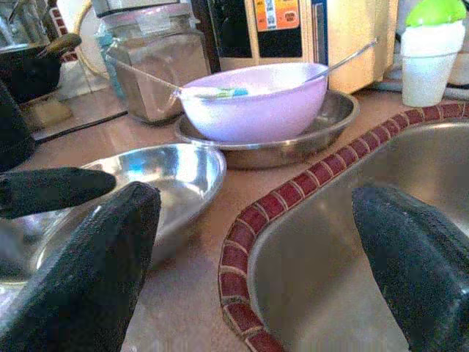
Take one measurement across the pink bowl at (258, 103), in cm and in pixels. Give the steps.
True size ~ 11.8 cm
Edges: (185, 111), (323, 97)
Size in the image = sqrt((323 - 185)**2 + (111 - 97)**2) = 139 px
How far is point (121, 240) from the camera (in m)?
0.07
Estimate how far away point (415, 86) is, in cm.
31.7
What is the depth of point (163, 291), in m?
0.16
